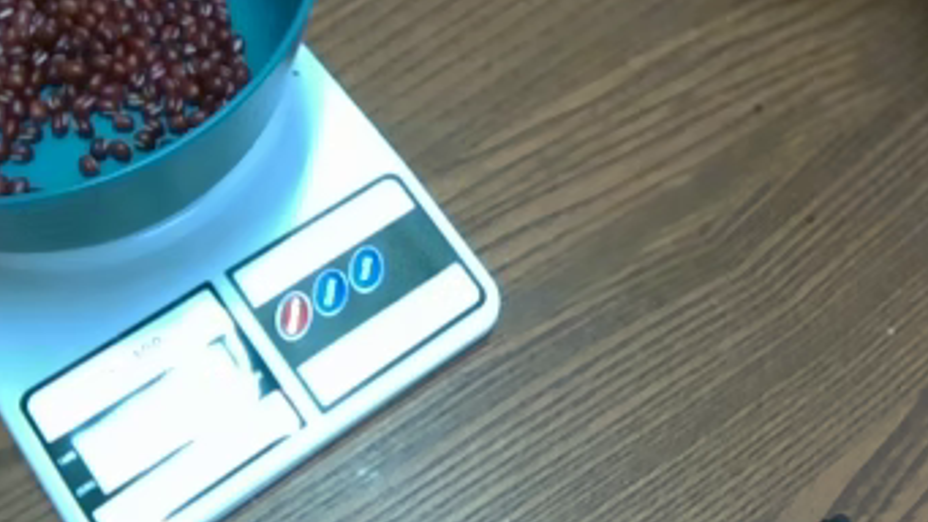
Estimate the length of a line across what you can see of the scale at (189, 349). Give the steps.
Actual span ≈ 15.0 cm
Opposite edges: (0, 412), (403, 165)
Span in the image = √((403 - 0)² + (412 - 165)²) = 473 px
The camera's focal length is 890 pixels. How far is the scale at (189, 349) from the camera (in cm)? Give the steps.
Depth = focal length × actual span / span in the image = 890 × 15.0 / 473 = 28.2 cm
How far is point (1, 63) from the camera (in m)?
0.285
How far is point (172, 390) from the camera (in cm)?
27.0
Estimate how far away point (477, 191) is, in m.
0.328
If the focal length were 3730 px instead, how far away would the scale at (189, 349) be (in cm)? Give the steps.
Depth = focal length × actual span / span in the image = 3730 × 15.0 / 473 = 118.3 cm
